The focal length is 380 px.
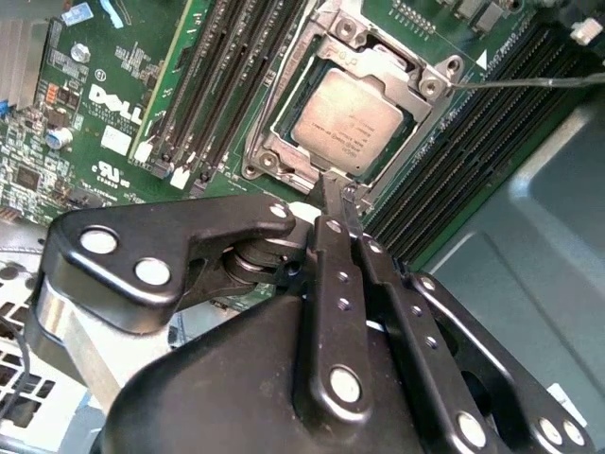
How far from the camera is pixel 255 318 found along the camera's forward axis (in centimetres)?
7.5

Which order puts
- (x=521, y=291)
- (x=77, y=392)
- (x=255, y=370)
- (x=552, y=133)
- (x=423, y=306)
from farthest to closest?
(x=77, y=392), (x=552, y=133), (x=521, y=291), (x=423, y=306), (x=255, y=370)

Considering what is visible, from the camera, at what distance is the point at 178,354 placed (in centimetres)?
6.1

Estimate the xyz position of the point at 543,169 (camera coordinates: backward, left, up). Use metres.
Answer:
(-0.188, -0.123, 0.028)

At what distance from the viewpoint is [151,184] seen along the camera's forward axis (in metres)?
0.20

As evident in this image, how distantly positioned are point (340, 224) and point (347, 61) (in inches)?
3.19

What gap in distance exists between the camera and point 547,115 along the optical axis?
0.585 ft

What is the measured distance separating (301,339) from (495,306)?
0.433 feet

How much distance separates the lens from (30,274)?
10.12 inches

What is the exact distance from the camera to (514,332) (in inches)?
6.14

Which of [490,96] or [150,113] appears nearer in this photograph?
[150,113]

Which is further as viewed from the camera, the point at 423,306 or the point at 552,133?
the point at 552,133

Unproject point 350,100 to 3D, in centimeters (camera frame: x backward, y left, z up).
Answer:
(-17.1, -2.2, 5.7)

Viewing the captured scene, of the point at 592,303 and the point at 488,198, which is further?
the point at 488,198

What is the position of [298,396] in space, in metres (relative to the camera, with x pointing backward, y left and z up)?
(-0.061, 0.001, -0.028)

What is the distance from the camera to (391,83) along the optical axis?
0.548 ft

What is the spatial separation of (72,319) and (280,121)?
0.14 metres

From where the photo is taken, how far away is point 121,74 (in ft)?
0.57

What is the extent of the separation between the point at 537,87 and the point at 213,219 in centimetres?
16.5

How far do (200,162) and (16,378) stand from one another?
0.16m

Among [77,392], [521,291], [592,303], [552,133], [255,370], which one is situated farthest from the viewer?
[77,392]

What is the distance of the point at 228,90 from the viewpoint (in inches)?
6.84
